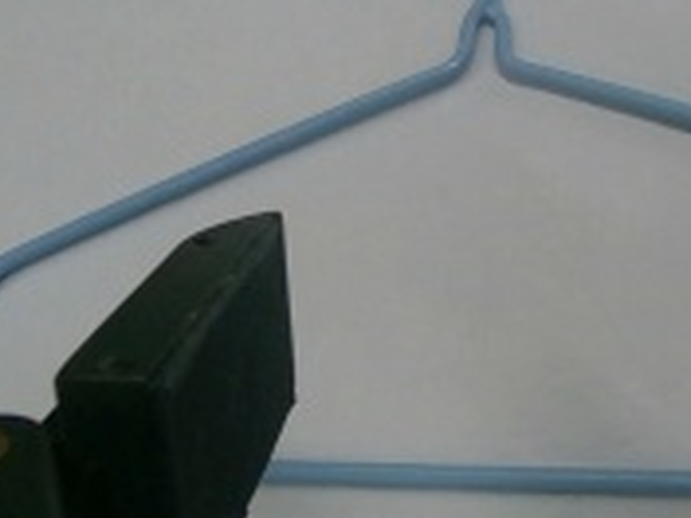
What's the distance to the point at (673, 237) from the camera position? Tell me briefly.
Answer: The point at (673, 237) appears at a camera distance of 6.9 inches.
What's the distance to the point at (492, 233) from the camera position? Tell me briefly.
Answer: The point at (492, 233) appears at a camera distance of 7.6 inches.
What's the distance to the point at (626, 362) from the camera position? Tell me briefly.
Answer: The point at (626, 362) appears at a camera distance of 6.6 inches.
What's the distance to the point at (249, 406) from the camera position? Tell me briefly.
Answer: The point at (249, 406) appears at a camera distance of 3.5 inches.
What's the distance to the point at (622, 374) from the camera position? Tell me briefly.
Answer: The point at (622, 374) appears at a camera distance of 6.6 inches.
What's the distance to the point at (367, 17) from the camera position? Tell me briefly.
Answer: The point at (367, 17) appears at a camera distance of 9.1 inches.
